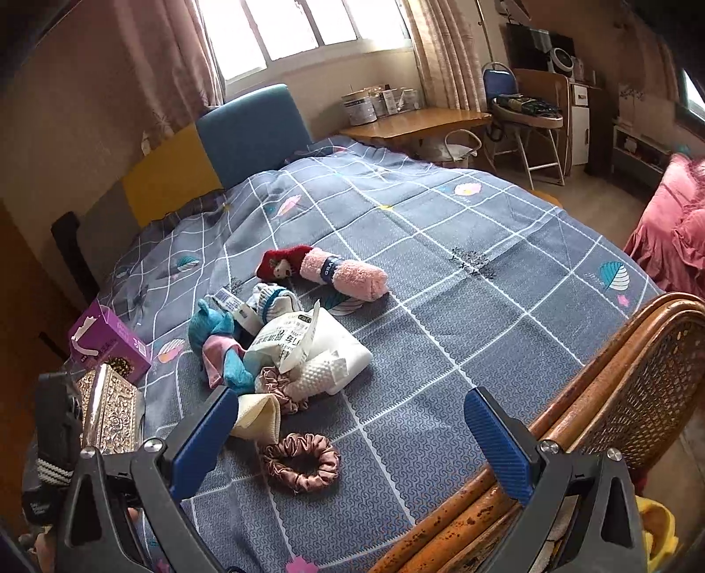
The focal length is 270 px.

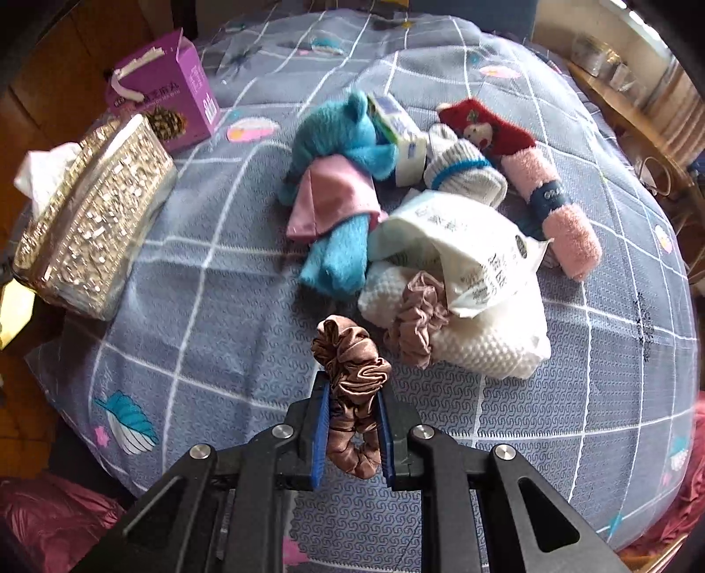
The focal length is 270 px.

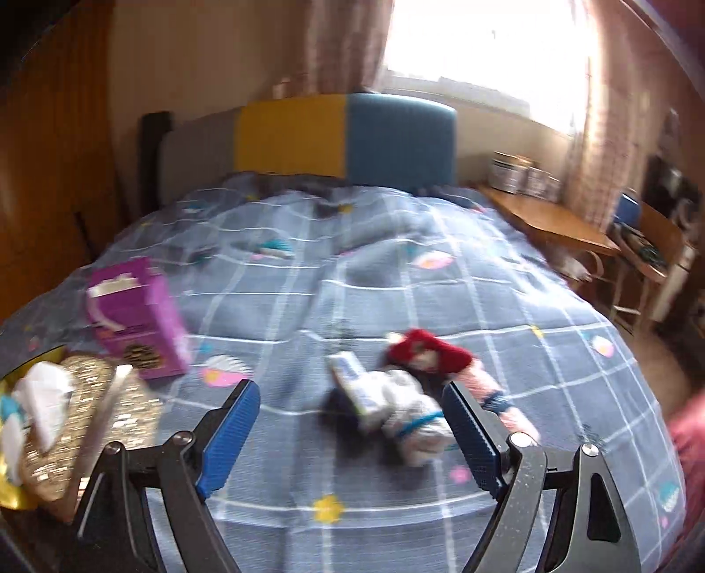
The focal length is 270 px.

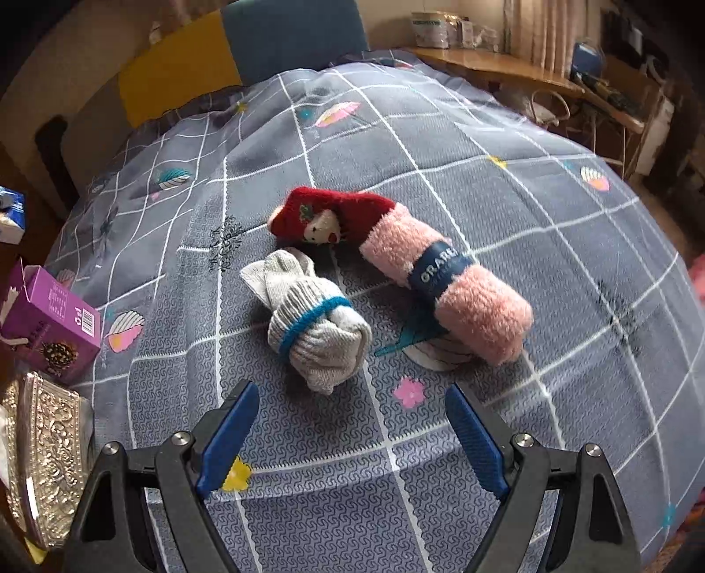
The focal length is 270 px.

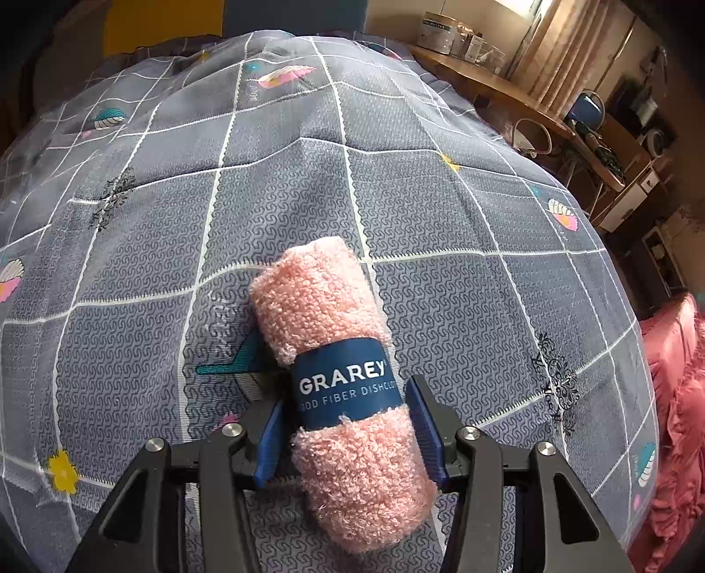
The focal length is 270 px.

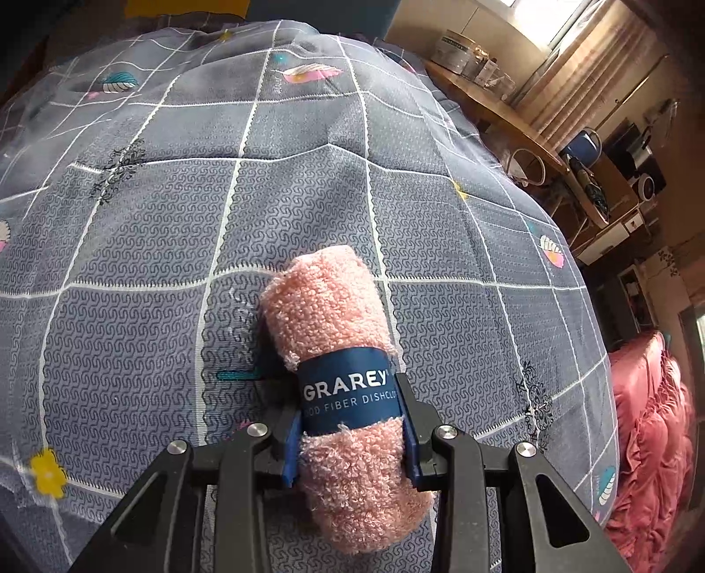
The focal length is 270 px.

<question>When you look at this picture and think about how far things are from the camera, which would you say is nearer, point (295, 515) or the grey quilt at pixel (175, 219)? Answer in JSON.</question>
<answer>{"answer": "point (295, 515)"}</answer>
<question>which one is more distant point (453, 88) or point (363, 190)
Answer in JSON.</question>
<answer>{"answer": "point (453, 88)"}</answer>
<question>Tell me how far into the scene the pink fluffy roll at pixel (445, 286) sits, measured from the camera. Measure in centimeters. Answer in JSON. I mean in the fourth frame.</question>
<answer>{"answer_cm": 14.6}</answer>
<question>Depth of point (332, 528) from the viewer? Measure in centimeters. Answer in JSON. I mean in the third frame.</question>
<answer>{"answer_cm": 17.3}</answer>
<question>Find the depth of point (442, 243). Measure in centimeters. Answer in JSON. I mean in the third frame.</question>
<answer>{"answer_cm": 47.2}</answer>
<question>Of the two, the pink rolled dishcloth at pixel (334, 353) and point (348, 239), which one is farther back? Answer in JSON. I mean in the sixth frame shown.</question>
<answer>{"answer": "point (348, 239)"}</answer>
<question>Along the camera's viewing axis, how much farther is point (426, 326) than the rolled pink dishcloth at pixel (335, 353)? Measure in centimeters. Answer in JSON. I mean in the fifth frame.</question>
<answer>{"answer_cm": 4.8}</answer>
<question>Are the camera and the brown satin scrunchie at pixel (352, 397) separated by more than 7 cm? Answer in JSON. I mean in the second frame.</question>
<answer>{"answer": true}</answer>
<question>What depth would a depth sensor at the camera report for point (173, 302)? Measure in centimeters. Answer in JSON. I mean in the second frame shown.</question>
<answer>{"answer_cm": 19.0}</answer>
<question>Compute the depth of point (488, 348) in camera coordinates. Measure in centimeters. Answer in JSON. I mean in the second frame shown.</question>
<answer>{"answer_cm": 13.7}</answer>
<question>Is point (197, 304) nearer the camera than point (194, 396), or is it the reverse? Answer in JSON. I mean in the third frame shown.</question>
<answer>{"answer": "point (194, 396)"}</answer>
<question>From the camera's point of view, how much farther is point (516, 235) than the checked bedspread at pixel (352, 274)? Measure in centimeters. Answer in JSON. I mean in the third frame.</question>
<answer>{"answer_cm": 27.1}</answer>
